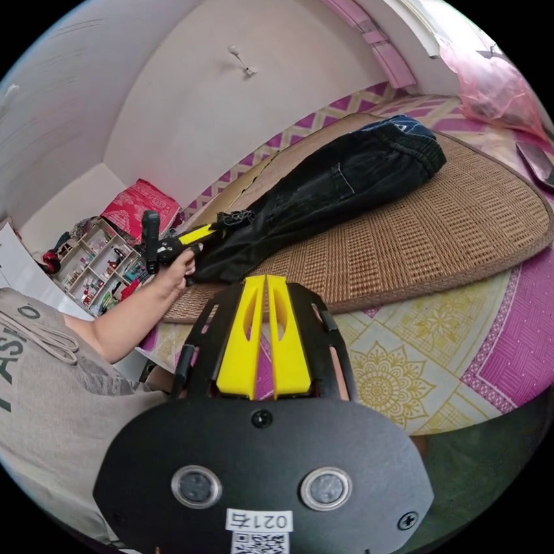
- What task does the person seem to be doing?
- Folding or straightening trousers
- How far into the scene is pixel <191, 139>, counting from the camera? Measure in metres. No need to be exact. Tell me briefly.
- Close to 1.8 m.
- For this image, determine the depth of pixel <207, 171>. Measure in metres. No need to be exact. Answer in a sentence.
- That's 2.1 m.
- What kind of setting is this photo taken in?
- It is an indoor room with pale walls and a bed that has a woven mat on a patterned cover.
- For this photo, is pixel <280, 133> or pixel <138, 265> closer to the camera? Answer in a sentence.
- Pixel <280, 133> is the nearer one.
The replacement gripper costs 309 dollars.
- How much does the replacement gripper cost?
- 309 dollars
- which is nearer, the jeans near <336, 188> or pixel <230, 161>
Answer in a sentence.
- The jeans near <336, 188> are closest.
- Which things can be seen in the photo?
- Dark trousers, a woven mat, a patterned bed cover, a pink plastic bag, a compartmented organizer with small items, a red cloth-like item, a person's arm and black and yellow grippers.
